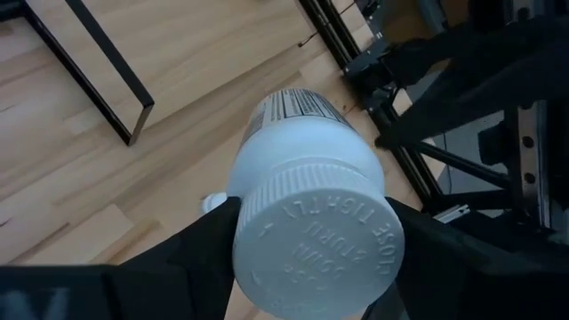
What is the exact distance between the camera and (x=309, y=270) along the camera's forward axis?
8.4 cm

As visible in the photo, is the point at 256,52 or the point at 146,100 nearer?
the point at 146,100

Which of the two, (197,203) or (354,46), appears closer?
(197,203)

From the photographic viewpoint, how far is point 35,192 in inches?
13.27

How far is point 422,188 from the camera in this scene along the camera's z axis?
755mm

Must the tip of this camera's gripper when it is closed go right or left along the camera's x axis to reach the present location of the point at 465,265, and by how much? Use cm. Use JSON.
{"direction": "right", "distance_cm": 2.8}

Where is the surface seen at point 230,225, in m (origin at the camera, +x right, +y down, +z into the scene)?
(-0.017, 0.019, 0.087)

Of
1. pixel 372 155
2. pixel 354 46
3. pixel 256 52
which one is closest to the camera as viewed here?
pixel 372 155

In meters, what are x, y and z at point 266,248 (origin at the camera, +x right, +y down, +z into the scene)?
(-0.006, 0.024, 0.080)

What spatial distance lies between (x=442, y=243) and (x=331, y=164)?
0.035m

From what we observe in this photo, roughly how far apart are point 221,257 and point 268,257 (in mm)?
13

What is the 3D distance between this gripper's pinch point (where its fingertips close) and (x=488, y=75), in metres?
0.111

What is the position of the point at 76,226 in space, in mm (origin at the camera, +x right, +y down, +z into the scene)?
(-260, 79, 353)

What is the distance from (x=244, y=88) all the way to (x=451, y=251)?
494mm

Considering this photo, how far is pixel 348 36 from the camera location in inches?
26.74

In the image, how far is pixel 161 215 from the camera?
0.409 metres

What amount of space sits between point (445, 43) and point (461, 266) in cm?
55.4

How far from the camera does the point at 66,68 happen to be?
374 millimetres

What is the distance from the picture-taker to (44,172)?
13.57 inches

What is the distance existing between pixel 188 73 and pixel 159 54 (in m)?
0.045

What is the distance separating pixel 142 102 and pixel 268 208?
0.223m

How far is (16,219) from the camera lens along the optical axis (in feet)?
1.064

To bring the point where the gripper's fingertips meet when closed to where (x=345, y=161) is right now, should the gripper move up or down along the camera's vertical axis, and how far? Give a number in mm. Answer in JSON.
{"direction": "up", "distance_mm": 20}

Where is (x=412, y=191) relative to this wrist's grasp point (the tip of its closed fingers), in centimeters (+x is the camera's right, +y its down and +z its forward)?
(32.3, 5.6, 64.4)

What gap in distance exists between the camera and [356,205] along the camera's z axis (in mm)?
78

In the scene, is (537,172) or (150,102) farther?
(150,102)

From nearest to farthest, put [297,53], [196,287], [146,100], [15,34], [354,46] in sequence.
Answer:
1. [196,287]
2. [146,100]
3. [15,34]
4. [297,53]
5. [354,46]
